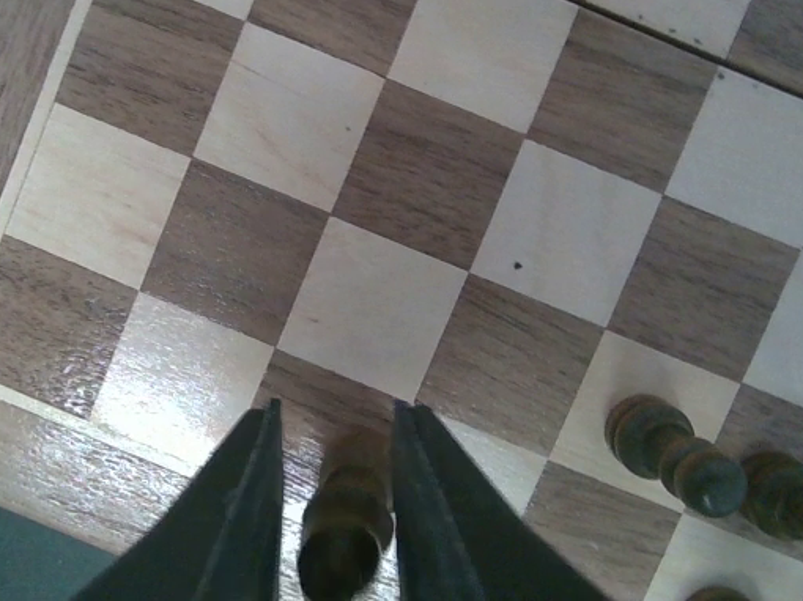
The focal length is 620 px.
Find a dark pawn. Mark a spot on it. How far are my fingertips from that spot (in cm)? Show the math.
Where the fingertips would meet: pixel (337, 439), depth ≈ 9.6 cm
Dark pawn: pixel (649, 435), depth ≈ 11.6 cm
Ahead = object depth − fingertip depth = 11.6 − 9.6 = 2.0 cm
Right of the fingertips ≈ 6.0 cm
Down from the fingertips ≈ 0.7 cm
Straight-line distance = √(ahead² + right² + down²) = √(2.0² + 6.0² + 0.7²) = 6.4 cm
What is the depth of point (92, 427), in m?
0.13
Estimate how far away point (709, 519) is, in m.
0.13
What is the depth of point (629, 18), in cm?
12.3
